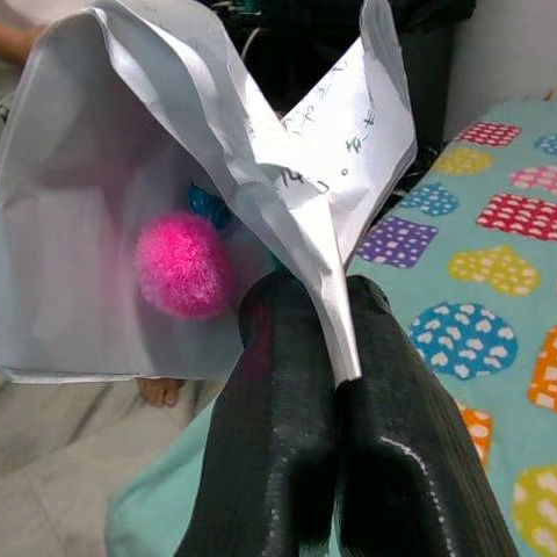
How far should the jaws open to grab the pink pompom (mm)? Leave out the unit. 20
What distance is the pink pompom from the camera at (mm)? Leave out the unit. 99
